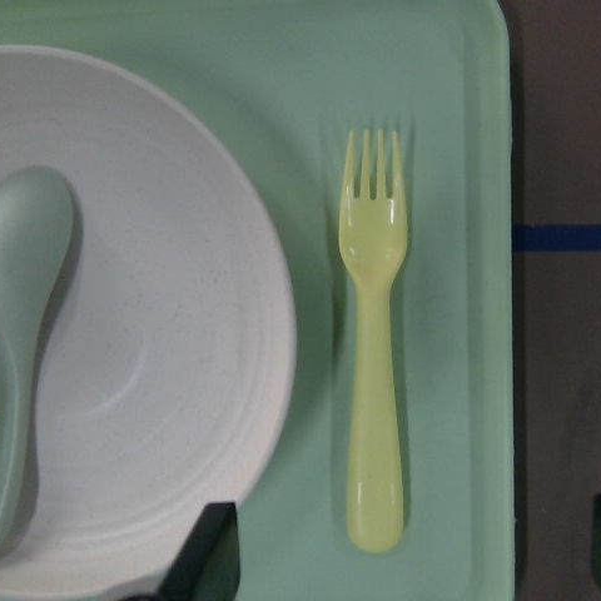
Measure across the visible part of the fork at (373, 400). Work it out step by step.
Physical size ≈ 13.3 cm
Edge pixels: (373, 197), (373, 552)
Size in the image = 552 − 197 = 355 px
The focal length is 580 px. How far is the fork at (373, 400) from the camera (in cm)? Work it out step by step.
Depth = focal length × physical size / size in the image = 580 × 13.3 / 355 = 21.7 cm
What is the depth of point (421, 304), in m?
0.22
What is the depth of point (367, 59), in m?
0.21
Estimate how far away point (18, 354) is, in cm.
21.8
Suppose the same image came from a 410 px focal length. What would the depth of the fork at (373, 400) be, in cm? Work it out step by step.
Depth = focal length × physical size / size in the image = 410 × 13.3 / 355 = 15.4 cm
